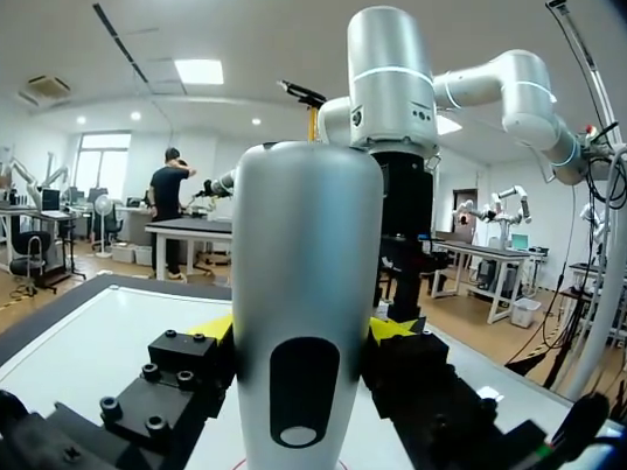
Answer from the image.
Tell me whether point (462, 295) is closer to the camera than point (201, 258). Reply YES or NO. YES
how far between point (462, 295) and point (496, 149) 3.1 m
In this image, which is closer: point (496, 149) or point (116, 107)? Point (116, 107)
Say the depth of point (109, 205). 3.0 m
